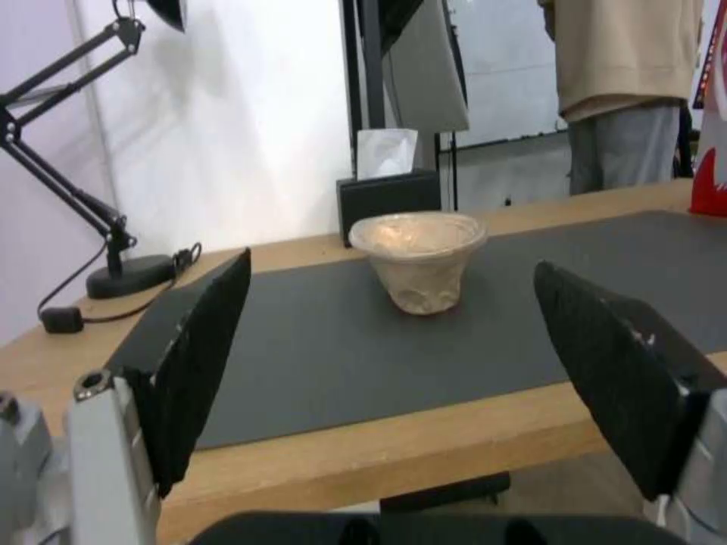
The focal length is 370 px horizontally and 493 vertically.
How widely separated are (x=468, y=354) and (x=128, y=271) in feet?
2.054

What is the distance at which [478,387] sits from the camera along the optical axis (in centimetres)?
30.2

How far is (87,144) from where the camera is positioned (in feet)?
2.546

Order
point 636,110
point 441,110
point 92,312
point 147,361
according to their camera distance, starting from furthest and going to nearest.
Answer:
point 441,110
point 636,110
point 92,312
point 147,361

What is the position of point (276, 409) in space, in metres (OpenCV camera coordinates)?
(-0.074, 0.085, 0.313)

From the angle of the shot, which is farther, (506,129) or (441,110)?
(506,129)

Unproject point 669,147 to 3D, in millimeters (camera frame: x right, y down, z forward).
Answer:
(956, -301, 1131)

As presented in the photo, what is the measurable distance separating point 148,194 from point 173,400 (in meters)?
0.885

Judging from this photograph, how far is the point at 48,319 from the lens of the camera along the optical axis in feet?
1.706

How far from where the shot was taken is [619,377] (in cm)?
9.1

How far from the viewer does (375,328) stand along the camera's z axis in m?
0.413

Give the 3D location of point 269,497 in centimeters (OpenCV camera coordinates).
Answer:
(-6.5, 11.5, 25.3)

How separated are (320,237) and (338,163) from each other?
0.448ft

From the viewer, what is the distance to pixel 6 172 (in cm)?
76.1

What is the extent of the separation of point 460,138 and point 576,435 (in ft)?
9.792

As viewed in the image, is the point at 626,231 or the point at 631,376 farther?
the point at 626,231

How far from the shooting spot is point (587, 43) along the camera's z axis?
1139 millimetres

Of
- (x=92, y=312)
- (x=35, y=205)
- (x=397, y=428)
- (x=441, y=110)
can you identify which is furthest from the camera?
(x=441, y=110)

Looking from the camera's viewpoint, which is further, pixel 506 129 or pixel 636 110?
pixel 506 129

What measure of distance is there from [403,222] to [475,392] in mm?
262

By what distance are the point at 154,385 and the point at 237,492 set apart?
198 millimetres

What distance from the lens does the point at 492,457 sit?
26.0 centimetres

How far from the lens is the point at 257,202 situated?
85.7 centimetres
